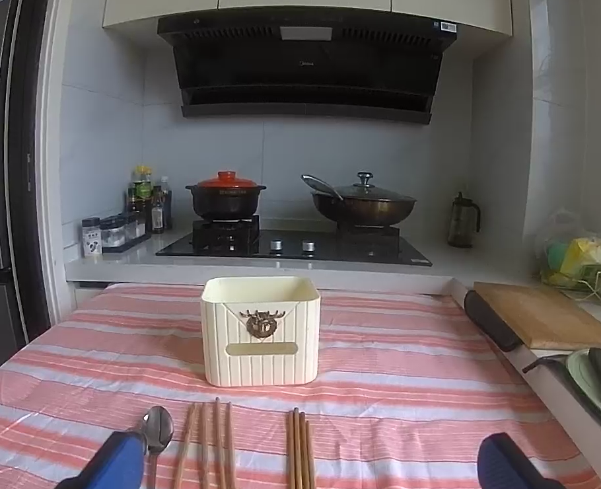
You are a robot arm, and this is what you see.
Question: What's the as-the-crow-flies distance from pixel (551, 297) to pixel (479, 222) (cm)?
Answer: 61.2 centimetres

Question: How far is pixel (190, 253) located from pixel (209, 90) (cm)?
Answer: 62.2 centimetres

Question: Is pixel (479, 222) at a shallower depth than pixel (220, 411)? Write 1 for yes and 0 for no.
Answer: 0

